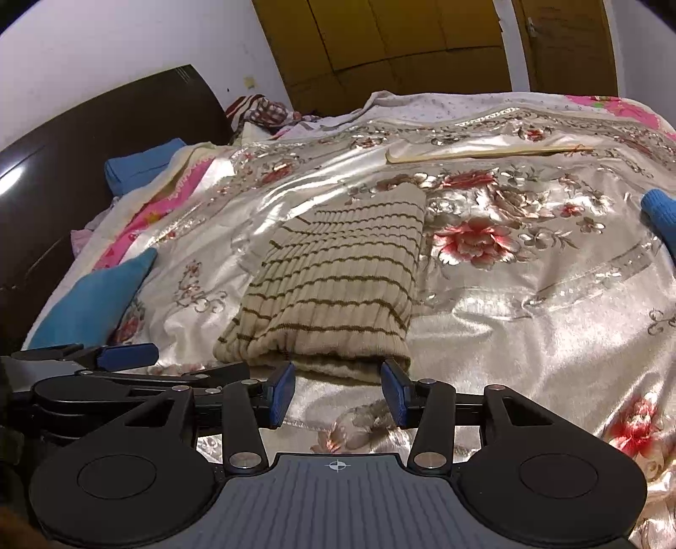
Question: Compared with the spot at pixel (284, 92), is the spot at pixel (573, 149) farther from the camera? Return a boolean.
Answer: false

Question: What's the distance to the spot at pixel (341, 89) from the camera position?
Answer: 203 cm

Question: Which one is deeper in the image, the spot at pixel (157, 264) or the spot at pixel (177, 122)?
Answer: the spot at pixel (177, 122)

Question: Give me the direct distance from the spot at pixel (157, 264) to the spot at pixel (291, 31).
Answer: 225 cm

